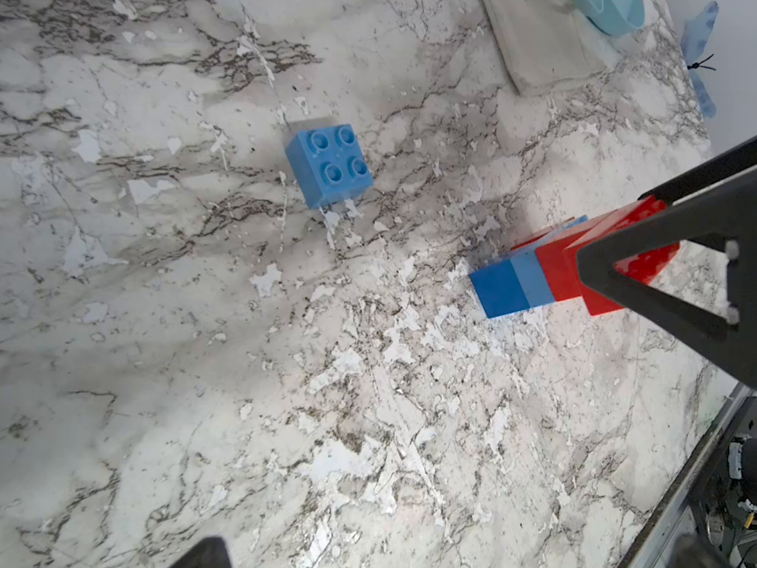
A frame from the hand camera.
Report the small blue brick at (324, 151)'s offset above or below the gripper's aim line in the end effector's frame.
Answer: Move 5.1 cm up.
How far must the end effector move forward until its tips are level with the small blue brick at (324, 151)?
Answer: 16.6 cm forward.
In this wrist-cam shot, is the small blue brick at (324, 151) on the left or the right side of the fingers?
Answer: Should be left.
